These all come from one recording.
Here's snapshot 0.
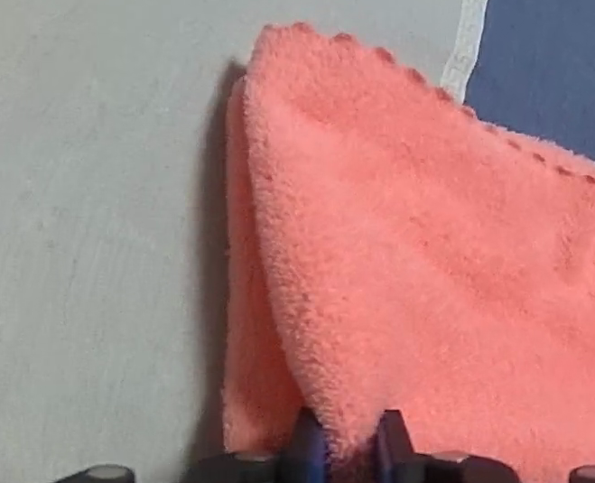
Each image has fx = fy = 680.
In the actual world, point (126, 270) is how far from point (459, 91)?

19.3 cm.

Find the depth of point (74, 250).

23.0 cm.

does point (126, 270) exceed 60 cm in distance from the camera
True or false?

False.

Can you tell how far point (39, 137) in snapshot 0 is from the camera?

23.5 cm.

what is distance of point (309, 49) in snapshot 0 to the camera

23.6 cm.

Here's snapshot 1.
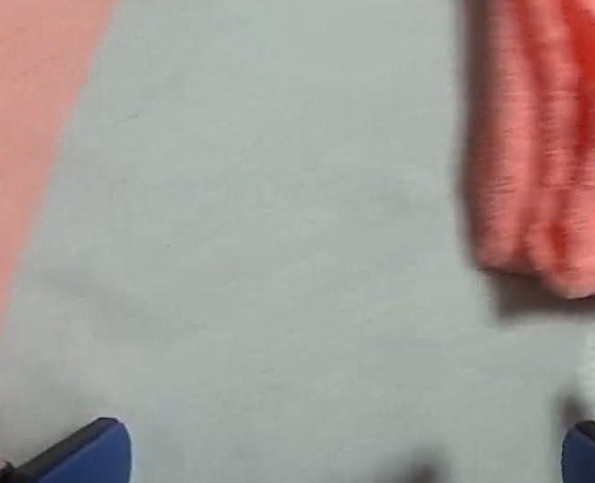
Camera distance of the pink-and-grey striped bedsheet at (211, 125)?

22.3 cm.

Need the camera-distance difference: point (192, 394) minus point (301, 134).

-3.9 cm.

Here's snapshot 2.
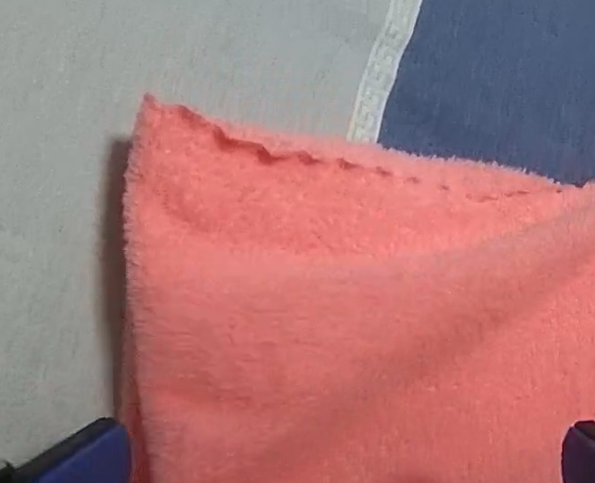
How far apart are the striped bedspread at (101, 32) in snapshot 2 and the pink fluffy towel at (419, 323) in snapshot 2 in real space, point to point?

15.3 cm.

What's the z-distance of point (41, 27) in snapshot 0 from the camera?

24.7 cm.

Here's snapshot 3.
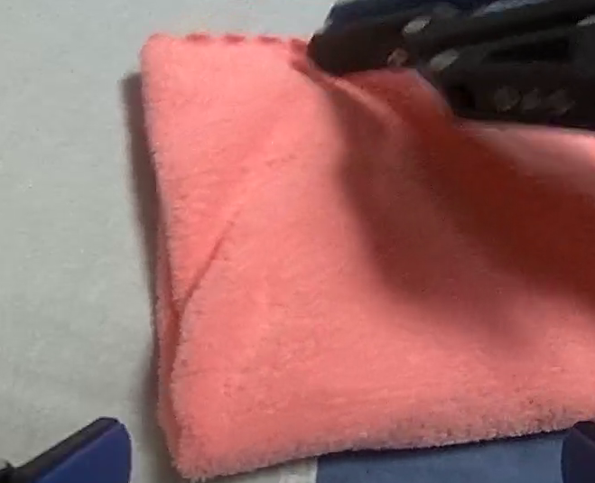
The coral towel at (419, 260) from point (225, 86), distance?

9.5 cm.

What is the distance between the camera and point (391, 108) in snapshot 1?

24.1 cm.

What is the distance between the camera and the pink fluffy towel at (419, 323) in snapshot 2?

22.2 cm.

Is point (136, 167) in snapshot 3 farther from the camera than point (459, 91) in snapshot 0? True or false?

False.

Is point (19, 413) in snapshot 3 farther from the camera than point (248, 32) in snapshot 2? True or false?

False.

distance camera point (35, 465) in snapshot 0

20.2 cm.

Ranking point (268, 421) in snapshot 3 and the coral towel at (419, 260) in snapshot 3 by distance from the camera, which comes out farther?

The coral towel at (419, 260) in snapshot 3.

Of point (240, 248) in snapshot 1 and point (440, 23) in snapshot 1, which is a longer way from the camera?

Point (440, 23) in snapshot 1.

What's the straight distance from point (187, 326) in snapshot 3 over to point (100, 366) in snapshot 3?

3.9 cm.

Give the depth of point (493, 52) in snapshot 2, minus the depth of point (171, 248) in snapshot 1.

9.7 cm.

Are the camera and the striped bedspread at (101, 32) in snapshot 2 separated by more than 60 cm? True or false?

False.

